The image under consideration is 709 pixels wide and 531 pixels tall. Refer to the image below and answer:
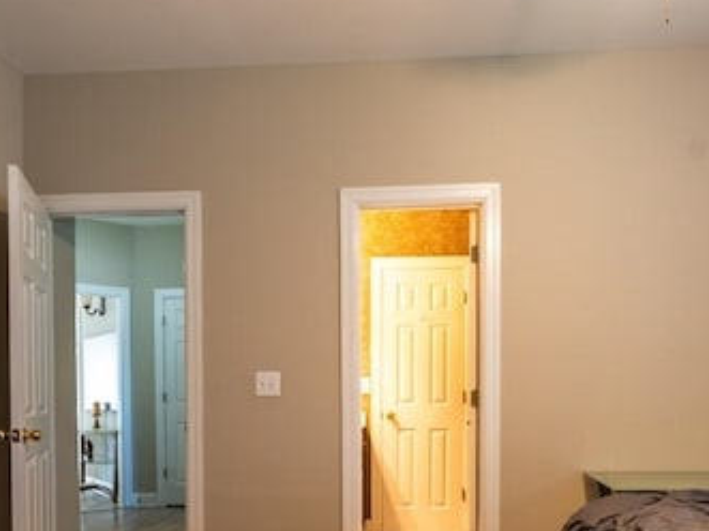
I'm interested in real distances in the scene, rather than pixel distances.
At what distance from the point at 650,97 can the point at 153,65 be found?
2386 millimetres

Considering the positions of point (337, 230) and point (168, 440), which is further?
point (168, 440)

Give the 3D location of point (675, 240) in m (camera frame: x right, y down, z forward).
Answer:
(1.50, -0.10, 3.25)

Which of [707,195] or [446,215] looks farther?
[446,215]

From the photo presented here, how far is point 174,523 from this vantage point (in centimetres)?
502

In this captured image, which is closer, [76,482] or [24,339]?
[24,339]

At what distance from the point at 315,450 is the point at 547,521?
1.16 m

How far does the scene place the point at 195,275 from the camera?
3352 mm

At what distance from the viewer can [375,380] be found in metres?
4.79

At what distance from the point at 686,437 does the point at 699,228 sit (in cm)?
98

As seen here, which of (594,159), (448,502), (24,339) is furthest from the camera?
(448,502)

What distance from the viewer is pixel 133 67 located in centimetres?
345

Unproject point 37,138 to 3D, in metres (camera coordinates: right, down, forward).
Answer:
(-1.63, -0.64, 3.49)

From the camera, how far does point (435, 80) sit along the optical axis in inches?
133

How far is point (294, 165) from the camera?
340cm

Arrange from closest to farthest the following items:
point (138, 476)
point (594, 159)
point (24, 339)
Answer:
1. point (24, 339)
2. point (594, 159)
3. point (138, 476)

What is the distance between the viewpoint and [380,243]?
4.96 m

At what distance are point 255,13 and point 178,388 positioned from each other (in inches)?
150

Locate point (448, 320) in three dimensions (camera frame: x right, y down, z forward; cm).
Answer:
(67, 40, 483)

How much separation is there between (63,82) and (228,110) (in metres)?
0.87

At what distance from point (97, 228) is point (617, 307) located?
14.0ft

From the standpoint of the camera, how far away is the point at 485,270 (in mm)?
3282

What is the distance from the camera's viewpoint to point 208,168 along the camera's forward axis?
3.42 m
